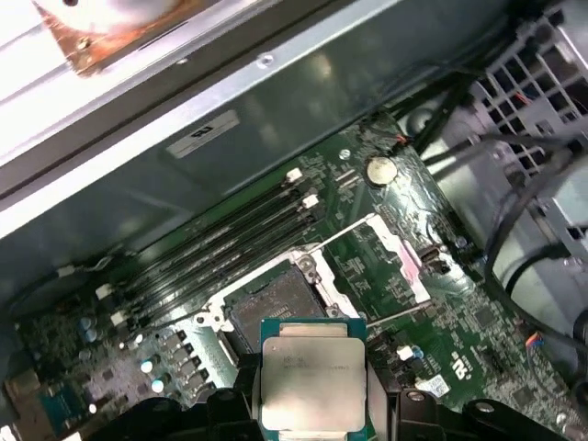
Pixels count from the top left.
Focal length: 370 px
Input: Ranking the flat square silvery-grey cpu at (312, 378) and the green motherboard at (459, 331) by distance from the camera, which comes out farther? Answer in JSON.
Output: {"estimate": "green motherboard"}
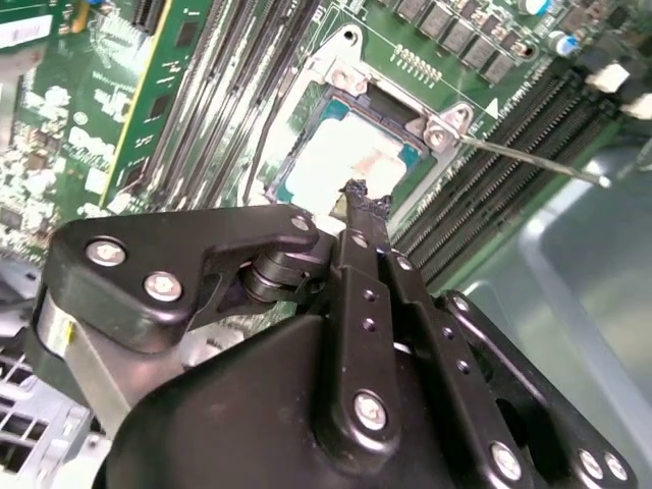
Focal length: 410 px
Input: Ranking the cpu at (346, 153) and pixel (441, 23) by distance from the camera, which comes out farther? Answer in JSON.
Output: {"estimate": "cpu at (346, 153)"}
